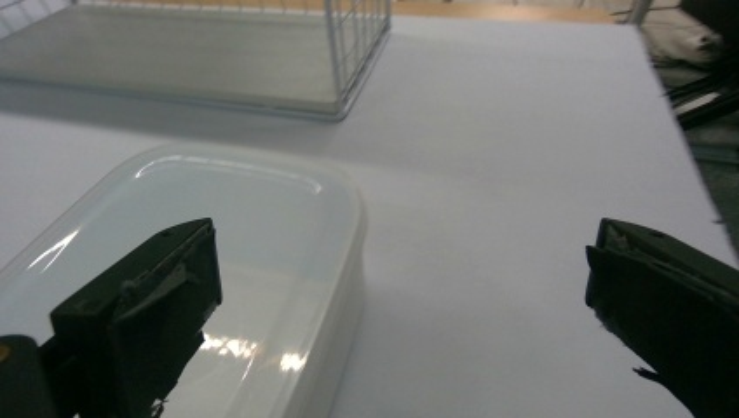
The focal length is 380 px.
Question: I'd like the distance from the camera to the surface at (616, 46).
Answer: 33.0 cm

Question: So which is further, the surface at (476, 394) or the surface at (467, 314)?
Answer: the surface at (467, 314)

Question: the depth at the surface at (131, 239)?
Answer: 21.8 cm

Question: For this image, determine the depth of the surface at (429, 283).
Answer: 18.8 cm

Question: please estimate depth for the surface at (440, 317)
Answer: 17.5 cm

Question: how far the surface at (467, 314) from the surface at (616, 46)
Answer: 30.2 cm

